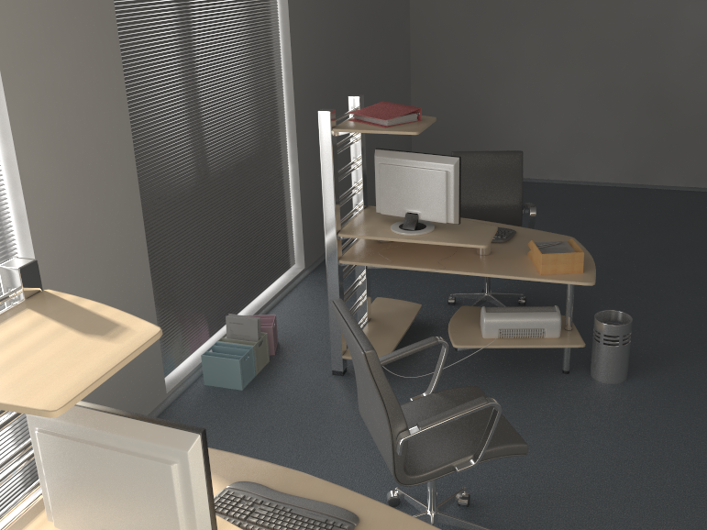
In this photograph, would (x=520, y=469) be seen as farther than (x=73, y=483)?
Yes

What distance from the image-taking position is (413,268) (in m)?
4.40

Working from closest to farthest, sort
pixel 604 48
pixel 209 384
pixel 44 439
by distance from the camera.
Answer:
pixel 44 439 → pixel 209 384 → pixel 604 48

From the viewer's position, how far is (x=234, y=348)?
15.7ft

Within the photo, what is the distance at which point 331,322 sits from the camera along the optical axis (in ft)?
15.4

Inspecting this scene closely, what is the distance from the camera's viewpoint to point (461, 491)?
3609mm

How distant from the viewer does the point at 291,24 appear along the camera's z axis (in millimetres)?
5730

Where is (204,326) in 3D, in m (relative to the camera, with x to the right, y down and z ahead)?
(-0.92, 0.38, 5.08)

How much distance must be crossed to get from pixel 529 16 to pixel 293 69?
331cm

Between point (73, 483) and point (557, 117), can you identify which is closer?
point (73, 483)

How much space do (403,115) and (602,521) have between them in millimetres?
2233

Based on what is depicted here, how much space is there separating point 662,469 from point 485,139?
537 centimetres

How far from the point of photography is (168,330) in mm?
4696

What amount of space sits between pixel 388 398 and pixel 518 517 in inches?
42.8

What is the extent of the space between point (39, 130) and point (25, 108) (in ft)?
0.40

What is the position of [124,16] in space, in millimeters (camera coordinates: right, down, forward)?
(-1133, -1232, 4051)

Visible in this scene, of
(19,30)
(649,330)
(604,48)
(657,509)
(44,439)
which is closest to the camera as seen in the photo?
(44,439)

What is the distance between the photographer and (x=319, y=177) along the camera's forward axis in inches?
255

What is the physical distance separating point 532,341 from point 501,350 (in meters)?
0.53

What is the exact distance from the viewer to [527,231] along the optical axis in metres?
4.88

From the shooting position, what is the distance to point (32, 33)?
3.38 metres

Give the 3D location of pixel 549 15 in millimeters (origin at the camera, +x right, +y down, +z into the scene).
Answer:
(1955, -2490, 8006)
